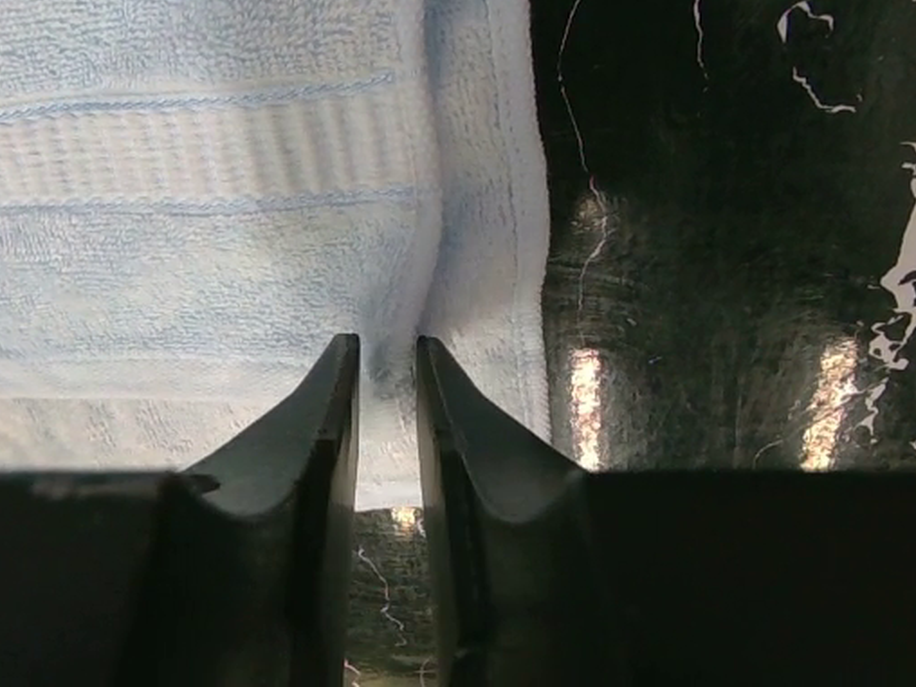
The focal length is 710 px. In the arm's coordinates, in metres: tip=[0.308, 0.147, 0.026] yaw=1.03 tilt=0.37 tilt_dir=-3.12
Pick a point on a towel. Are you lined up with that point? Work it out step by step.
Towel: at (174, 109)
Where the gripper would land: (401, 309)
Error right in the image ≈ -0.048 m
Error up in the image ≈ 0.045 m
Image right, in the arm's axes = (cos(yaw), sin(yaw)) = (cos(1.03), sin(1.03)) = (0.515, 0.857)
Image up, in the arm's axes = (-sin(yaw), cos(yaw)) = (-0.857, 0.515)
Move = error right × image right + error up × image up = -0.048 × (0.515, 0.857) + 0.045 × (-0.857, 0.515) = (-0.063, -0.018) m
Target = tip + move = (0.308, 0.147) + (-0.063, -0.018) = (0.245, 0.129) m
Length of the move = √((-0.063)² + (-0.018)²) = 0.066 m
Lined up (within 0.02 m)? 0.066 ≥ 0.02, so no
